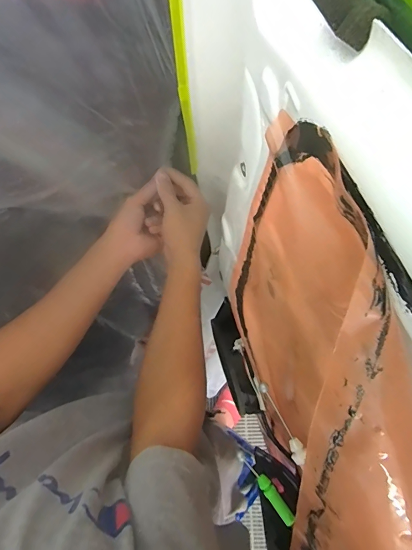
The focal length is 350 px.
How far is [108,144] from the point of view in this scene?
1.370ft

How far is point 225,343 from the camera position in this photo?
1.741ft

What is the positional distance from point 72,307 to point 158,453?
200 mm

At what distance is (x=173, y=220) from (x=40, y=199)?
169 millimetres

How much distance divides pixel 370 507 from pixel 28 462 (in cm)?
31.1

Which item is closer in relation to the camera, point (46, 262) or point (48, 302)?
point (48, 302)

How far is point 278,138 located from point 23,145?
0.896 ft

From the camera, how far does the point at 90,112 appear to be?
0.366 m

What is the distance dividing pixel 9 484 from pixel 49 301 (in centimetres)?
19.5

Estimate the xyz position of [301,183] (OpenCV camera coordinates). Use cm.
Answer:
(4.9, -4.6, 17.6)

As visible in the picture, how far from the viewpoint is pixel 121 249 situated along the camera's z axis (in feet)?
1.555

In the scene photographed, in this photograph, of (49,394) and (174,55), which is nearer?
(174,55)

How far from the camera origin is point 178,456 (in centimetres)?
34.7

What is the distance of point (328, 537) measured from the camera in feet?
0.560

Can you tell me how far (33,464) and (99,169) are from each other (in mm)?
334

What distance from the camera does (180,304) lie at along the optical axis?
45.9cm

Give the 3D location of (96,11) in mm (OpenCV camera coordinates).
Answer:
(-91, -219, 289)

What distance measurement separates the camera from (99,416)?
445mm

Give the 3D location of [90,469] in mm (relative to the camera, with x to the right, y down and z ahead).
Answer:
(-111, 187, 336)

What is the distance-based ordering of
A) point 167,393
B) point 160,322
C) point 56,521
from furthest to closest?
point 160,322, point 167,393, point 56,521

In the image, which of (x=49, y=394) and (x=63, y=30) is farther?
(x=49, y=394)

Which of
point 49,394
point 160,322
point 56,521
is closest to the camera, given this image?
point 56,521

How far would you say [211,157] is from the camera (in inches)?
19.42
